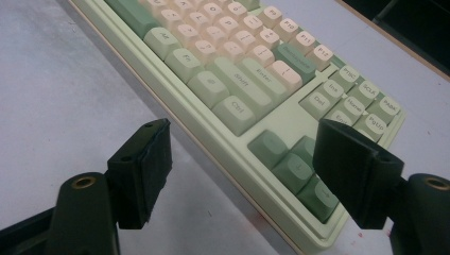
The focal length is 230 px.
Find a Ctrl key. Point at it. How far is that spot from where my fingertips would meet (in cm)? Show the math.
Where the fingertips would meet: at (242, 140), depth ≈ 11.2 cm
Ctrl key: at (231, 111), depth ≈ 13.5 cm
Ahead = object depth − fingertip depth = 13.5 − 11.2 = 2.3 cm
Right of the fingertips ≈ -0.5 cm
Down from the fingertips ≈ -1.6 cm
Straight-line distance = √(ahead² + right² + down²) = √(2.3² + (-0.5)² + (-1.6)²) = 2.8 cm
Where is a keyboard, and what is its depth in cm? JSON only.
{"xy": [239, 71], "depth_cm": 15.4}
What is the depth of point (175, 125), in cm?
15.1
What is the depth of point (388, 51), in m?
0.334
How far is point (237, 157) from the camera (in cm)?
12.9
